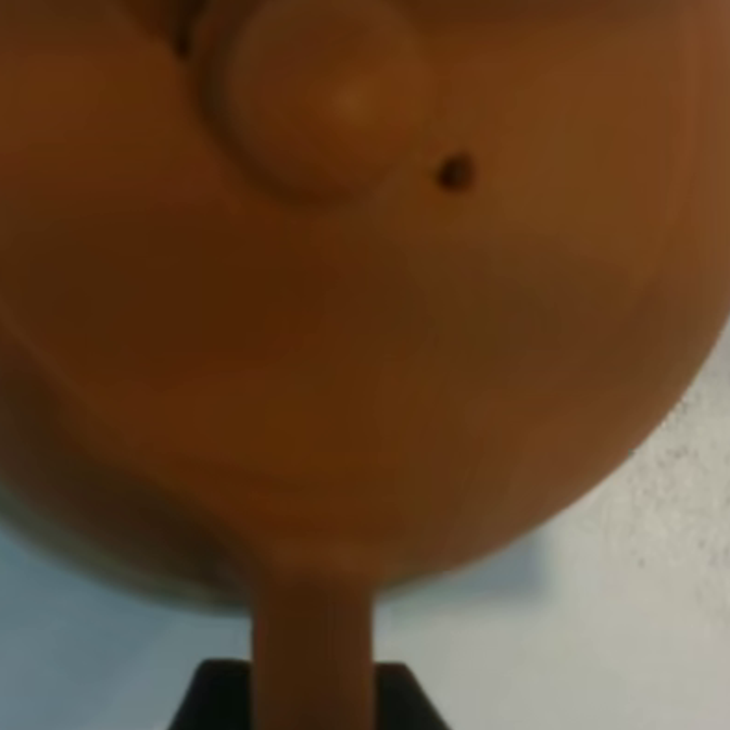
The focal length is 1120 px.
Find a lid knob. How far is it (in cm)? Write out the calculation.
Location: (319, 91)
Endpoints: (244, 25), (404, 148)
Apparent span = √((404 - 244)² + (148 - 25)²) = 202 px
Actual span ≈ 1.9 cm
Depth = focal length × actual span / apparent span = 1120 × 1.9 / 202 = 10.5 cm
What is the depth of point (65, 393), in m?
0.105
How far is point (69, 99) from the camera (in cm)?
10.5
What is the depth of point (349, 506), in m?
0.107
